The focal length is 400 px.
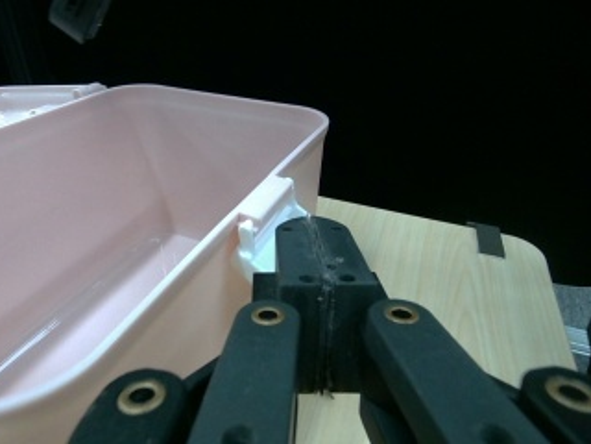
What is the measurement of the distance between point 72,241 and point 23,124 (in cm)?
8.6

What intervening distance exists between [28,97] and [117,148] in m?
0.121

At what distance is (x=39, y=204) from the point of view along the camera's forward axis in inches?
9.26

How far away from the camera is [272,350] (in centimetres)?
6.0

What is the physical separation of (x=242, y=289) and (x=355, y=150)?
738mm

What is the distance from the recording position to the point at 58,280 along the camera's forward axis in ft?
0.868

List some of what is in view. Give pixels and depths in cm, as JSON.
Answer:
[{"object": "white latch", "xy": [261, 224], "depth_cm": 14.7}]

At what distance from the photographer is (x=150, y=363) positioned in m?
0.117

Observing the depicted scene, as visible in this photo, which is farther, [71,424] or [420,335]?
[71,424]

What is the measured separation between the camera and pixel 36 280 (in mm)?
247

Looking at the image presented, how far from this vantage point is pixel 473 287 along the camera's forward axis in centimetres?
31.6

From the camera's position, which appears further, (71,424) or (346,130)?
(346,130)

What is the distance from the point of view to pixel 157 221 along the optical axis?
1.114 feet

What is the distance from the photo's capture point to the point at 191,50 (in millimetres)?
931

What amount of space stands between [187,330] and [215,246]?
2.9cm

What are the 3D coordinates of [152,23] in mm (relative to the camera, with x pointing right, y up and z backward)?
(-344, 476, -942)

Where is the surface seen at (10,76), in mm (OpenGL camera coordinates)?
(-865, 440, -1166)

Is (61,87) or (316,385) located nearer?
(316,385)
